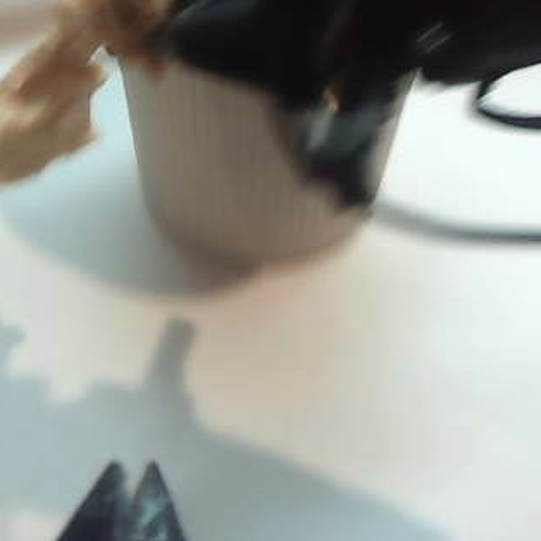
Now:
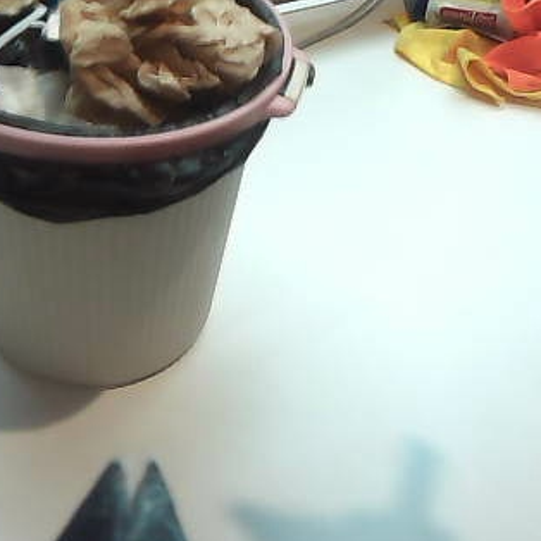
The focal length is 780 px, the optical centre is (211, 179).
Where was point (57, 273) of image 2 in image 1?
[222, 125]
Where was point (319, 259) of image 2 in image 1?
[496, 155]
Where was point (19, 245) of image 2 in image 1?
[185, 92]
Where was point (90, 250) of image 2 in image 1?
[258, 99]
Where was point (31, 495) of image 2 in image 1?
[184, 353]
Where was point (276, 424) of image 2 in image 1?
[442, 314]
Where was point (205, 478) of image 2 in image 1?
[363, 357]
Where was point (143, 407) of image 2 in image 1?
[299, 284]
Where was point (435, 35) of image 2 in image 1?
out of view
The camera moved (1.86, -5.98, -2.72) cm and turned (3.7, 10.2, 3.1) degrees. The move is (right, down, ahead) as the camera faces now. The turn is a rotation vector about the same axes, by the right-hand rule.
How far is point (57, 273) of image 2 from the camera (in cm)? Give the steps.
In image 1: (222, 125)
Lens distortion: small
Without the rotation = (222, 125) rotated by (-3.7, -10.2, -3.1) degrees = (81, 178)
Disparity in y = 178 - 273 = -95 px
Pixels from centre = 178 - 179 = -1 px
Depth = (focal length * move down - pixels from centre * move ahead) / disparity = (780 * (-5.98) - (-1) * (-2.72)) / (-95) = (-4664.4 - 2.72) / (-95) = -4667.12 / (-95) = 49.1 cm
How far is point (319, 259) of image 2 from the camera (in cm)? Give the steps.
In image 1: (496, 155)
Lens distortion: small
Without the rotation = (496, 155) rotated by (-3.7, -10.2, -3.1) degrees = (346, 194)
Disparity in y = 194 - 259 = -65 px
Pixels from centre = 194 - 179 = 15 px
Depth = (focal length * move down - pixels from centre * move ahead) / disparity = (780 * (-5.98) - 15 * (-2.72)) / (-65) = (-4664.4 - (-40.8)) / (-65) = -4623.6 / (-65) = 71.1 cm
